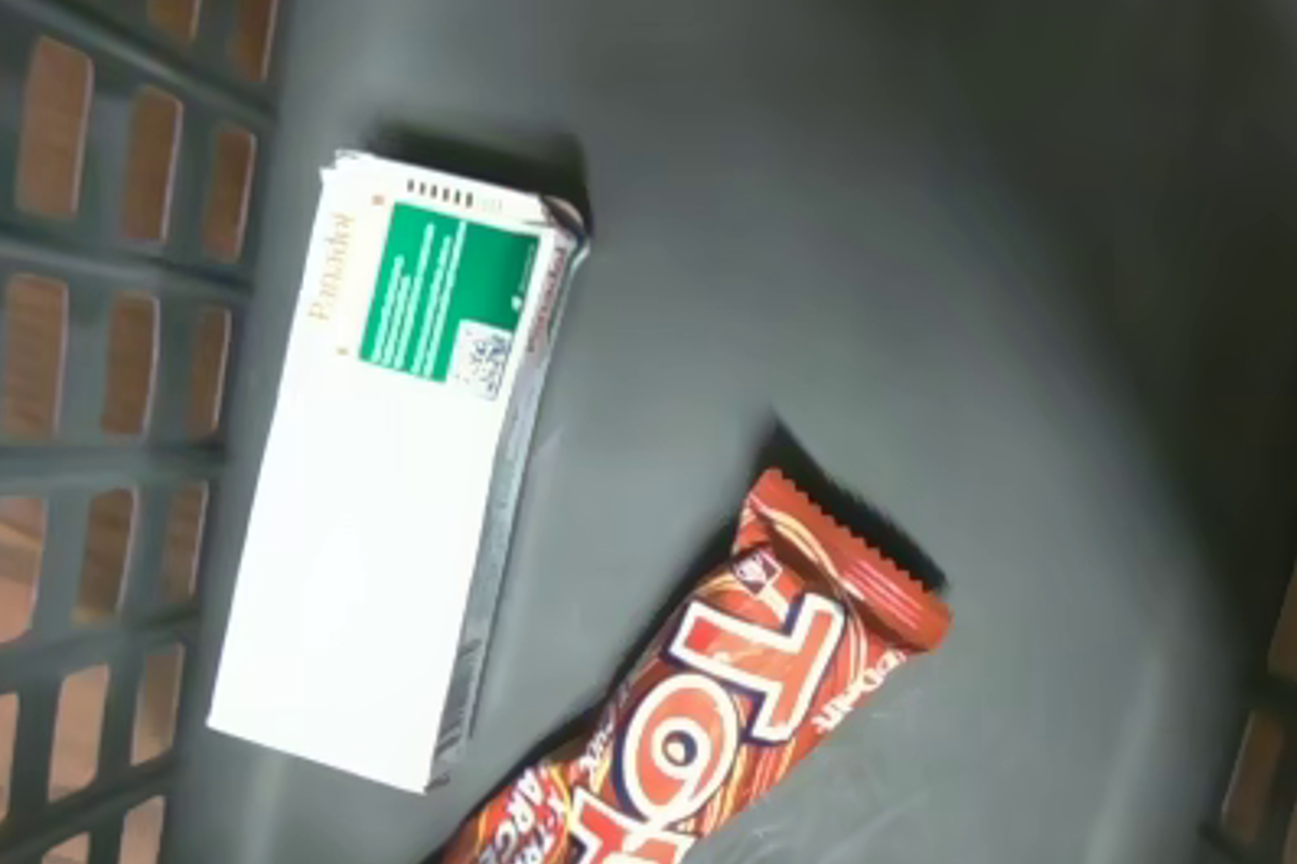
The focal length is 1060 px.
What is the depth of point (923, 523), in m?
0.244
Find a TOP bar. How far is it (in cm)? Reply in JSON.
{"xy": [624, 790], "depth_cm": 23.1}
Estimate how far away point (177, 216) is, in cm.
19.9
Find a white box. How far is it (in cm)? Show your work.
Location: (399, 467)
Edge pixels: (335, 769), (465, 150)
Size in pixels = √((465 - 335)² + (769 - 150)²) = 633 px
Actual size ≈ 14.0 cm
Depth = focal length × actual size / size in pixels = 1060 × 14.0 / 633 = 23.4 cm
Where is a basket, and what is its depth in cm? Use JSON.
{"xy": [985, 467], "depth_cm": 24.1}
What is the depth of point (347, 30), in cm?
22.8
